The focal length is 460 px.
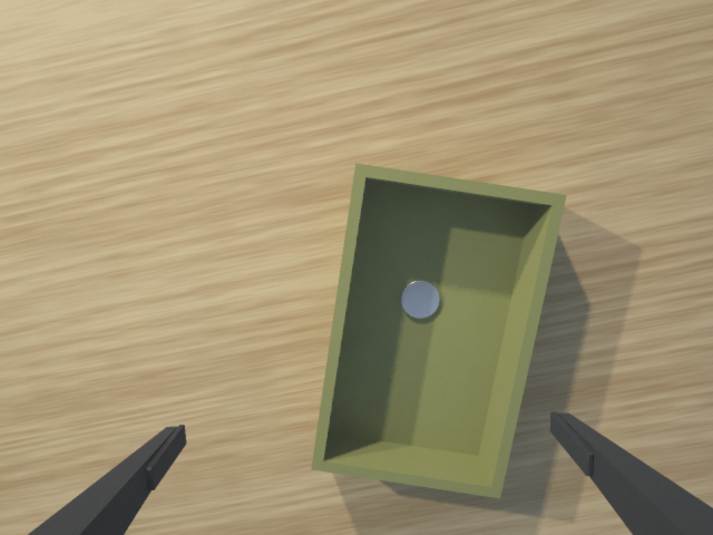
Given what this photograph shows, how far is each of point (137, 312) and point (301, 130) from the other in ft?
0.449

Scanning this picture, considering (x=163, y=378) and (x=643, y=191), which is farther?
(x=163, y=378)

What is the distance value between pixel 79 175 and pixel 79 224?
2.7 centimetres

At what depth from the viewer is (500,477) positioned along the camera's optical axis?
237 mm

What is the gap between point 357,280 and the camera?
252 mm

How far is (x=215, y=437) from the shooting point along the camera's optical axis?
272 mm

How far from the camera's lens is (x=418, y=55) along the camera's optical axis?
23.6cm

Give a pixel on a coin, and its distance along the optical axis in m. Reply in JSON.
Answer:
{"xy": [420, 299], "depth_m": 0.251}

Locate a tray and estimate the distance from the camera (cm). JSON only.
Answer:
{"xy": [449, 359], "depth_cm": 25.8}

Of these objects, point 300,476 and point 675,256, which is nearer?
point 675,256

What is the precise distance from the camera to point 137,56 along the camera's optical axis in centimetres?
24.0

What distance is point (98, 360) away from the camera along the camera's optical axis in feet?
0.875

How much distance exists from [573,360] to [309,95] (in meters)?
0.204

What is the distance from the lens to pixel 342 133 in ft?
0.798

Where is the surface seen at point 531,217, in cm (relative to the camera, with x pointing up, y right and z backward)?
(2.5, 9.0, -23.8)

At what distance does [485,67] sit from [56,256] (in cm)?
25.2

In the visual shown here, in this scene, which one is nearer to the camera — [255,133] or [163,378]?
[255,133]

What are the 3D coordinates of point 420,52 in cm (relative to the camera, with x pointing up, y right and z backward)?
(10.9, 3.3, -23.6)

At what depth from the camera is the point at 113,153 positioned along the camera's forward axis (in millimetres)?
248
